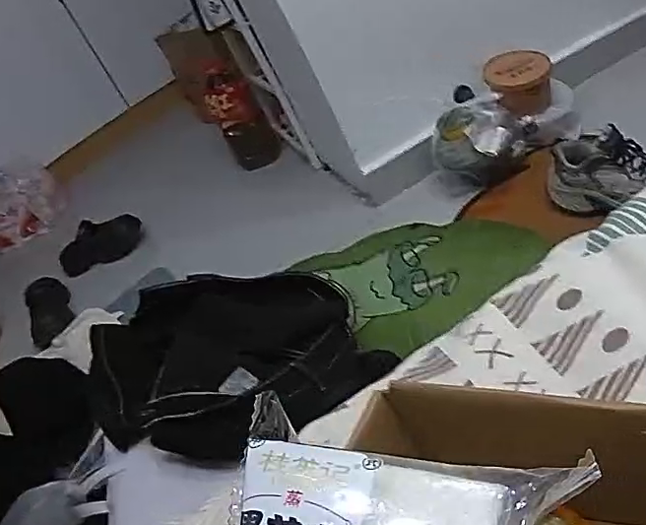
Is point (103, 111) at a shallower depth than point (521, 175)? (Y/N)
N
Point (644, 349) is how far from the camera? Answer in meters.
Close to 0.39 meters.
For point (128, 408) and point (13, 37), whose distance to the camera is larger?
Point (13, 37).
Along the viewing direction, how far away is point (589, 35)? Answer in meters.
About 1.50 meters.
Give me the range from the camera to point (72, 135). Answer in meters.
2.38 meters from the camera.
